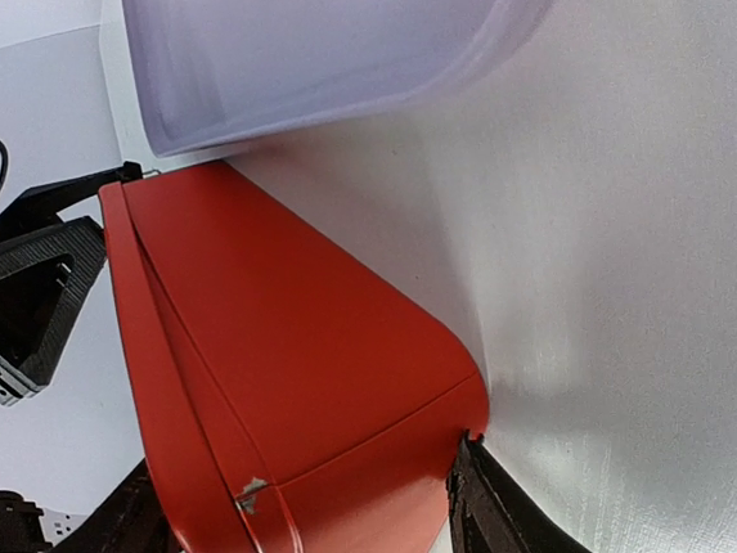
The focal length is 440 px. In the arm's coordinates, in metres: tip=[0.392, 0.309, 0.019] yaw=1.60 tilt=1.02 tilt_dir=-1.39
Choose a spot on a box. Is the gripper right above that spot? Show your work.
Box: at (275, 350)
Going straight down, the gripper lands at: (435, 398)
Gap right in the image ~ -0.021 m
Gap up in the image ~ 0.022 m
Image right, in the arm's axes = (cos(yaw), sin(yaw)) = (cos(1.60), sin(1.60)) = (-0.029, 1.000)
Image up, in the arm's axes = (-sin(yaw), cos(yaw)) = (-1.000, -0.029)
Move = gap right * image right + gap up * image up = -0.021 * (-0.029, 1.000) + 0.022 * (-1.000, -0.029) = (-0.021, -0.022) m
New position = tip + move = (0.392, 0.309) + (-0.021, -0.022) = (0.371, 0.287) m
Length of the move = sqrt((-0.021)**2 + (-0.022)**2) = 0.030 m
Lined up (within 0.02 m)? 0.030 >= 0.02, so no
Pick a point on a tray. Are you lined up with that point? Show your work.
Tray: at (301, 28)
Going straight down, the gripper lands at: (435, 398)
Gap right in the image ~ -0.071 m
Gap up in the image ~ 0.083 m
Image right, in the arm's axes = (cos(yaw), sin(yaw)) = (cos(1.60), sin(1.60)) = (-0.029, 1.000)
Image up, in the arm's axes = (-sin(yaw), cos(yaw)) = (-1.000, -0.029)
Move = gap right * image right + gap up * image up = -0.071 * (-0.029, 1.000) + 0.083 * (-1.000, -0.029) = (-0.081, -0.073) m
New position = tip + move = (0.392, 0.309) + (-0.081, -0.073) = (0.311, 0.236) m
Length of the move = sqrt((-0.081)**2 + (-0.073)**2) = 0.109 m
Lined up (within 0.02 m)? 0.109 >= 0.02, so no
